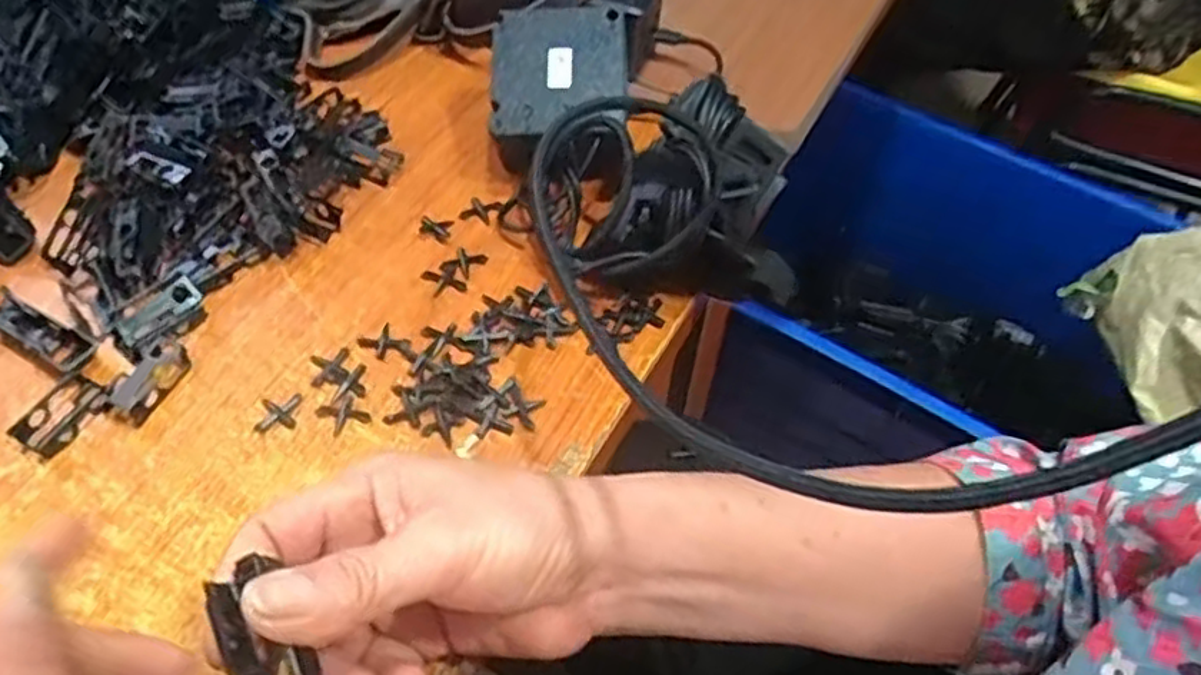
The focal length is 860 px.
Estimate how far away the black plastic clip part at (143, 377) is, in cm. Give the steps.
Edge pixels: (181, 343), (117, 416)
Physical size: about 4.3 cm
Apparent size = sqrt((181 - 117)^2 + (416 - 343)^2) = 97 px
Depth = focal length * physical size / apparent size = 860 * 4.3 / 97 = 38.1 cm
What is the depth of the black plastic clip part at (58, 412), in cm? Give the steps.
Edge pixels: (95, 381), (26, 450)
Physical size: about 4.2 cm
Apparent size = sqrt((95 - 26)^2 + (450 - 381)^2) = 98 px
Depth = focal length * physical size / apparent size = 860 * 4.2 / 98 = 36.9 cm
